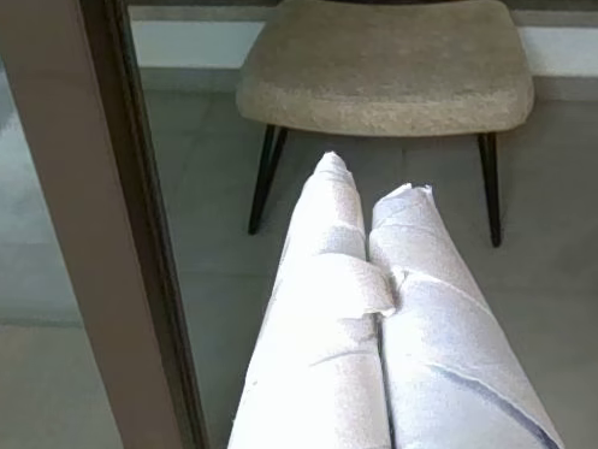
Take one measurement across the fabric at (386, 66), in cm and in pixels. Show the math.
Real size ≈ 63.1 cm
Endpoints: (245, 66), (528, 68)
Apparent size = sqrt((528 - 245)^2 + (68 - 66)^2) = 283 px
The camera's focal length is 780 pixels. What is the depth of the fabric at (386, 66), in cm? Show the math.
Distance from the camera = focal length * real size / apparent size = 780 * 63.1 / 283 = 173.9 cm
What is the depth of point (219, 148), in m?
2.254
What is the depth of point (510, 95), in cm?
162.5
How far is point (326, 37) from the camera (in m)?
1.888
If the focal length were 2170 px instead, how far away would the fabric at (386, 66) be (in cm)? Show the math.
Distance from the camera = focal length * real size / apparent size = 2170 * 63.1 / 283 = 483.8 cm
